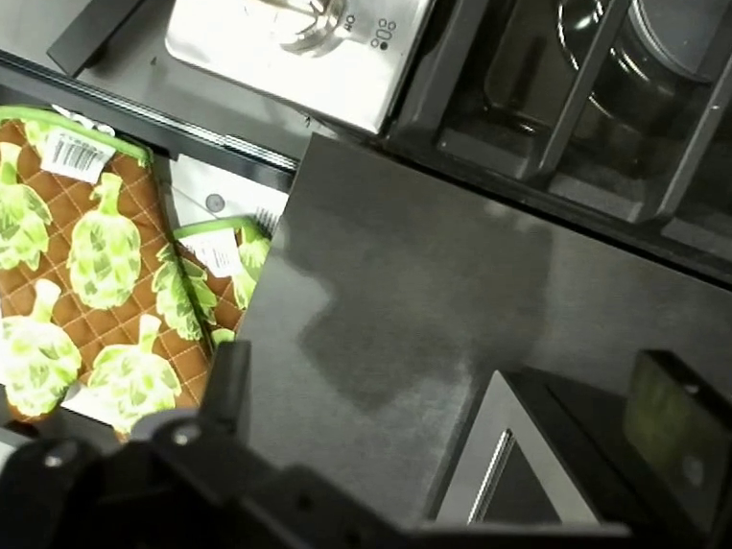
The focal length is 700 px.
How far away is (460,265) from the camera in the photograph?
0.424 metres

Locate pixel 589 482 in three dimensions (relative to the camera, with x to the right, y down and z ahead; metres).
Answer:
(0.086, 0.080, 0.275)

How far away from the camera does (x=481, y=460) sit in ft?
1.244

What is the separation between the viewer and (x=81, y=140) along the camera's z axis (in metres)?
0.499

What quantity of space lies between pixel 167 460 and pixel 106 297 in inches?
18.08

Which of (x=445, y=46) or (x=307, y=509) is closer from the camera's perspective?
(x=307, y=509)

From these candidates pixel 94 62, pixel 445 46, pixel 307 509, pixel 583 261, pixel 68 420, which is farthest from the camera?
pixel 94 62

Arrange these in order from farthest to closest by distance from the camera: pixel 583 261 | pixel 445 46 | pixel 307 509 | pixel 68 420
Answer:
pixel 68 420, pixel 583 261, pixel 445 46, pixel 307 509

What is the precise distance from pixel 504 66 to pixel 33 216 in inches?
14.20

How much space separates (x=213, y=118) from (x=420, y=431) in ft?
3.007

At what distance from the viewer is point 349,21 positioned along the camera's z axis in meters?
0.349

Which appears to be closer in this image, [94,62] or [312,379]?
[312,379]

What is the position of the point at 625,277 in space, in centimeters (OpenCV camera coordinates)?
(15.1, 0.2, 42.3)

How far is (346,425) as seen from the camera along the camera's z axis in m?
0.442

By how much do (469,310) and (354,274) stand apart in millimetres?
72

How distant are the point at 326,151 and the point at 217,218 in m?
0.159

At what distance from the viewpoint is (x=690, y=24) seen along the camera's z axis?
0.345 m

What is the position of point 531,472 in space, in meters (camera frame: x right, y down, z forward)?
(0.081, 0.098, 0.352)

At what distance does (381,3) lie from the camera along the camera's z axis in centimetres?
34.3

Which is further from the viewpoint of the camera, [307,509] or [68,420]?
[68,420]

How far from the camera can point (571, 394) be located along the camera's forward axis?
43.3cm

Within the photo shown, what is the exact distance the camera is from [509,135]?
34.8cm

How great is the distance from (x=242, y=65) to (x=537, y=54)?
0.153 m
